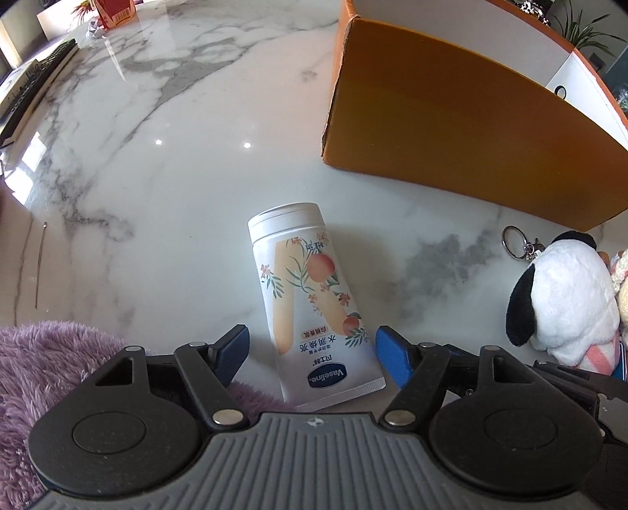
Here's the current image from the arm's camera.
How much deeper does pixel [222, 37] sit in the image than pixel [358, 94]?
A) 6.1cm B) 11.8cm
B) 11.8cm
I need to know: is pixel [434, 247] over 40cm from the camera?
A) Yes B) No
B) No
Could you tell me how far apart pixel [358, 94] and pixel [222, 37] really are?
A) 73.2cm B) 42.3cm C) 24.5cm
C) 24.5cm
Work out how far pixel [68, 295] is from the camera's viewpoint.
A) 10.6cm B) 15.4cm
B) 15.4cm
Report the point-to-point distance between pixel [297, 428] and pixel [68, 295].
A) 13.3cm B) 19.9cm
B) 19.9cm
